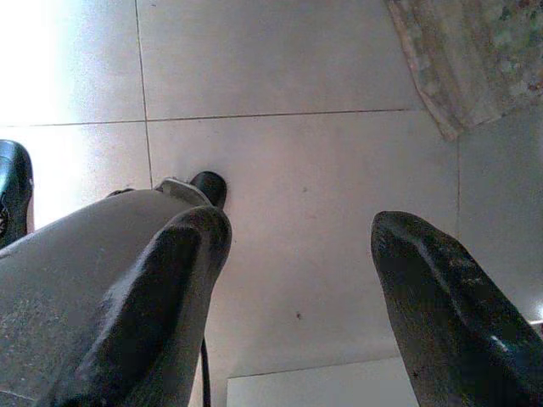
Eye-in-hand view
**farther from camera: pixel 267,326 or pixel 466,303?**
pixel 267,326

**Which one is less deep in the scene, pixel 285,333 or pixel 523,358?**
pixel 523,358

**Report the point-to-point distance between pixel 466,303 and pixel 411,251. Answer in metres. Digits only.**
0.018

